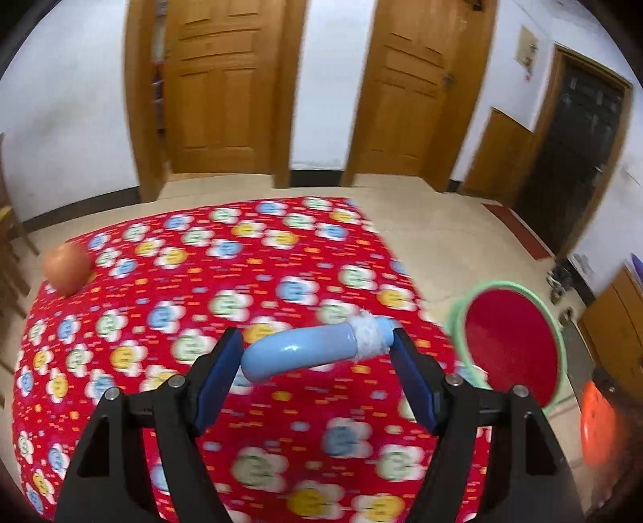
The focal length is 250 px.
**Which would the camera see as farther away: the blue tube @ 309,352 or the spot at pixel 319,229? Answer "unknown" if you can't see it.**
the spot at pixel 319,229

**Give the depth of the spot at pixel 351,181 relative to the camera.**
roughly 1.62 m

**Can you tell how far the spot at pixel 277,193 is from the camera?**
roughly 1.46 m

